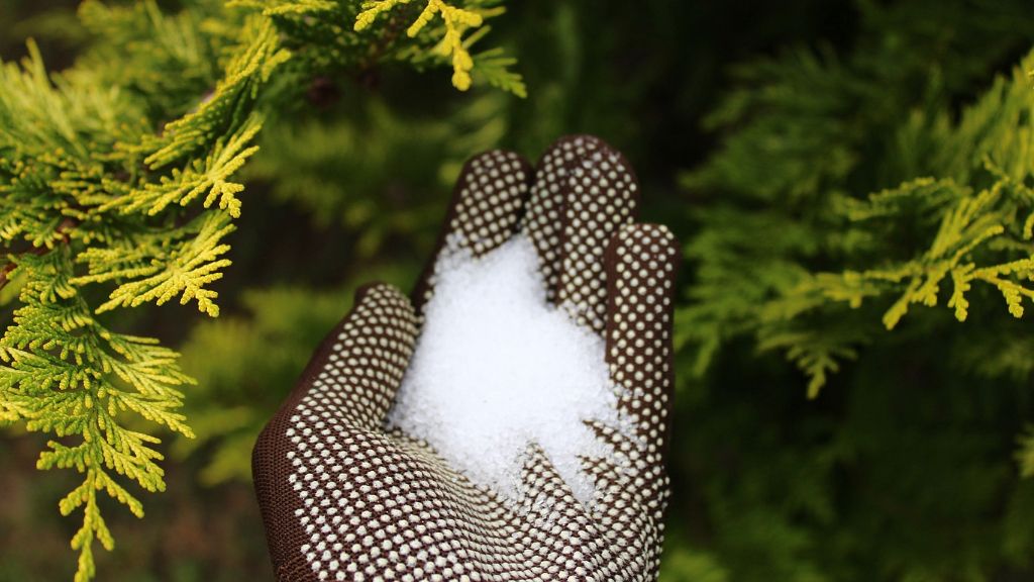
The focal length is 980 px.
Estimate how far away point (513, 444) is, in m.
0.27
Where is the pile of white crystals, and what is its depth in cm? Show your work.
Pixel: (504, 375)
Endpoints: (458, 253), (585, 503)
Span in the image = sqrt((585 - 458)^2 + (503 - 253)^2) = 280 px
Real span ≈ 7.8 cm
Depth = focal length * real span / span in the image = 980 * 7.8 / 280 = 27.3 cm
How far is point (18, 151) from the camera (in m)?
0.27
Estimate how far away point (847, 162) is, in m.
0.35
